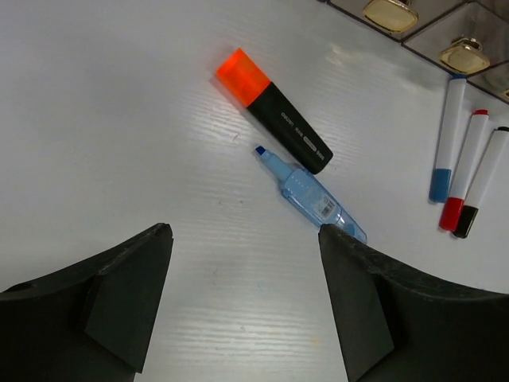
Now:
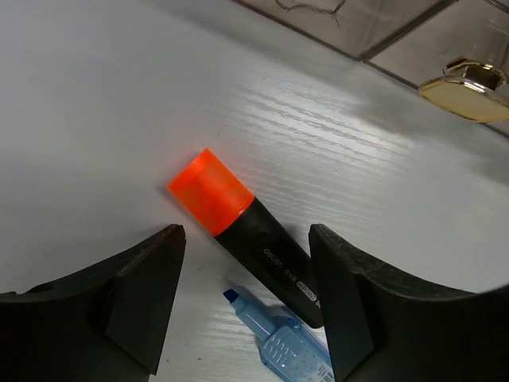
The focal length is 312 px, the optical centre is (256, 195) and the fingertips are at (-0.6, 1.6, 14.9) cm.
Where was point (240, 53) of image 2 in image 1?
out of view
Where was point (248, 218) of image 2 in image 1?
[268, 94]
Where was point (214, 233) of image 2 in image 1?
[247, 103]
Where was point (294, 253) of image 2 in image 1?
[299, 118]
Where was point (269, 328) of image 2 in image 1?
[287, 171]
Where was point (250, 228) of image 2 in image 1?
[270, 100]
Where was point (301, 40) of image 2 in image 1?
out of view
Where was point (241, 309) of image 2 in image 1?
[268, 159]
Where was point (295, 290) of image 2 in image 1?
[303, 143]
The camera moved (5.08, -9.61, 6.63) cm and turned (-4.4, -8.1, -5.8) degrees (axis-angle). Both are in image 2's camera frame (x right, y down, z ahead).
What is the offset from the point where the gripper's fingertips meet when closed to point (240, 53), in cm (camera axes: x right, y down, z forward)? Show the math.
Same point in image 1: out of view, so can't triangulate
Depth ~ 15.0 cm
Right of the camera = (x - centre x) * depth / focal length = (240 - 256) * 15.0 / 312 = -0.8 cm
Down from the camera = (y - centre y) * depth / focal length = (53 - 195) * 15.0 / 312 = -6.8 cm
From the fingertips = (right, down, depth) - fingertips = (-0.8, -6.8, 15.0) - (-0.6, 1.6, 14.9) = (-0.2, -8.4, 0.1) cm
Is that point where the fingertips would close? no
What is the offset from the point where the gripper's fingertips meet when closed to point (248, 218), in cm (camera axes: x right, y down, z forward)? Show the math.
Same point in image 1: (268, 94)
Lens distortion: small
Without the rotation = (268, 94) rotated by (4.4, 8.1, 5.8) degrees = (326, 69)
Shift in y = 69 - 218 = -149 px
Pixels from centre = 69 - 195 = -126 px
Depth = (focal length * move down - pixels from centre * move ahead) / shift = (312 * (-9.61) - (-126) * 6.63) / (-149) = (-2998.32 - (-835.38)) / (-149) = -2162.94 / (-149) = 14.5 cm
Right of the camera = (x - centre x) * depth / focal length = (248 - 256) * 14.5 / 312 = -0.4 cm
Down from the camera = (y - centre y) * depth / focal length = (218 - 195) * 14.5 / 312 = 1.1 cm
From the fingertips = (right, down, depth) - fingertips = (-0.4, 1.1, 14.5) - (-0.6, 1.6, 14.9) = (0.2, -0.5, -0.4) cm
Is that point where the fingertips would close? yes
